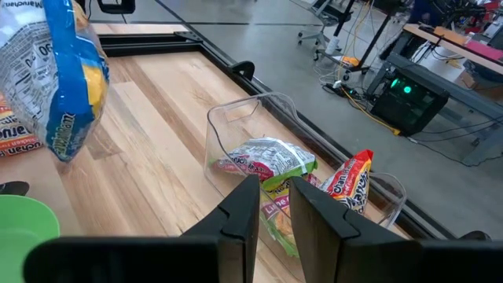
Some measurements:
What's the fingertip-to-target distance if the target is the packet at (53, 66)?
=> Around 6.5 in to the packet at (53, 66).
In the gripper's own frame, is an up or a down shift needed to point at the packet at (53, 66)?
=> Move the gripper up.
